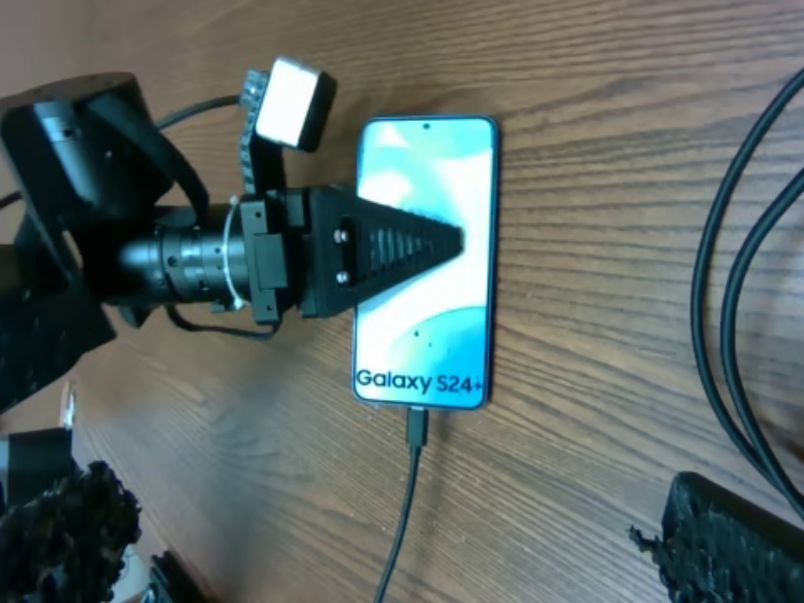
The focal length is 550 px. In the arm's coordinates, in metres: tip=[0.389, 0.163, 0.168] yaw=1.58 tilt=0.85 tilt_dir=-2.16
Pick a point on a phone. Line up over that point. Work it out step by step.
Phone: at (429, 156)
Spot straight below the gripper: (698, 386)
Error right in the image ≈ -0.134 m
Error up in the image ≈ 0.116 m
Image right, in the arm's axes = (cos(yaw), sin(yaw)) = (cos(1.58), sin(1.58)) = (-0.009, 1.000)
Image up, in the arm's axes = (-sin(yaw), cos(yaw)) = (-1.000, -0.009)
Move = error right * image right + error up * image up = -0.134 * (-0.009, 1.000) + 0.116 * (-1.000, -0.009) = (-0.115, -0.135) m
Goal = tip + move = (0.389, 0.163) + (-0.115, -0.135) = (0.274, 0.028) m
Distance to move = sqrt((-0.115)^2 + (-0.135)^2) = 0.177 m
Lined up already (within 0.02 m)? 0.177 >= 0.02, so no
